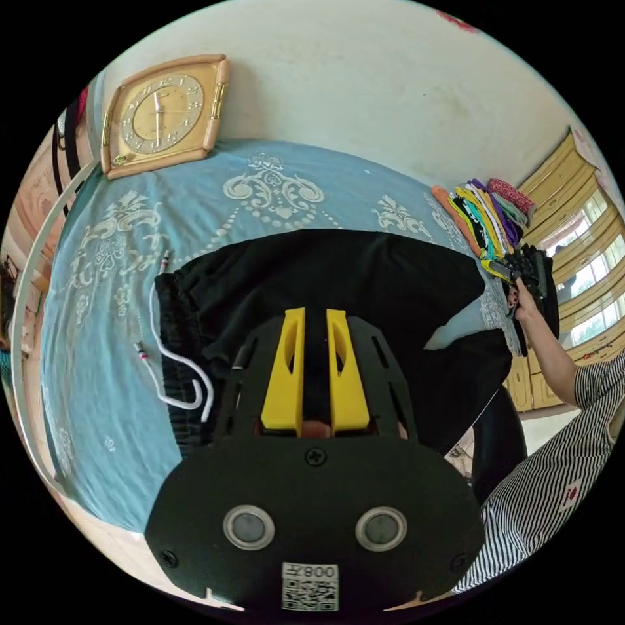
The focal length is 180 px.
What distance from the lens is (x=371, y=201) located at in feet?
1.791

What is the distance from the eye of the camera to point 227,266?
27.3 centimetres

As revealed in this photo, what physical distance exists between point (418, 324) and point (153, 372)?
53.3 cm

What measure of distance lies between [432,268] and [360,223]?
0.870 ft

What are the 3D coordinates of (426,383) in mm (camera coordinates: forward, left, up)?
(340, -248, -154)

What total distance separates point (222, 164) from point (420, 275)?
0.679 meters

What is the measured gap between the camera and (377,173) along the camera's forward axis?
2.179 feet

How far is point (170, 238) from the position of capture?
0.980ft

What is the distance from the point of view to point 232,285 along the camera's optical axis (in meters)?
0.273

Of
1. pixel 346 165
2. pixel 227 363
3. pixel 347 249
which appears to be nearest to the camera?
pixel 227 363

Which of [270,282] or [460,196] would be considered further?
[460,196]

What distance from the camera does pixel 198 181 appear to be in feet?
1.224

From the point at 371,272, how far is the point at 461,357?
1.158ft

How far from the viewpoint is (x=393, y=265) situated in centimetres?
43.4

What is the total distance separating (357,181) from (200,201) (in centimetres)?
52.8

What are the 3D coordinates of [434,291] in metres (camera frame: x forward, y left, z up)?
(0.456, -0.344, 0.063)

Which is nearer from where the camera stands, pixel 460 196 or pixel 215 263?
pixel 215 263

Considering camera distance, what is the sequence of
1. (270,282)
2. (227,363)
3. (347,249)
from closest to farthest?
1. (227,363)
2. (270,282)
3. (347,249)

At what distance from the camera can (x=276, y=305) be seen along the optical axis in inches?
11.62

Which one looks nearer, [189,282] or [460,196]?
[189,282]

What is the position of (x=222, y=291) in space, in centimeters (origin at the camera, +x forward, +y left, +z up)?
(26.4, 13.8, 3.2)

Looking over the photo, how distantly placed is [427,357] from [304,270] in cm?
33.1

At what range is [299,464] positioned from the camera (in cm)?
4.4
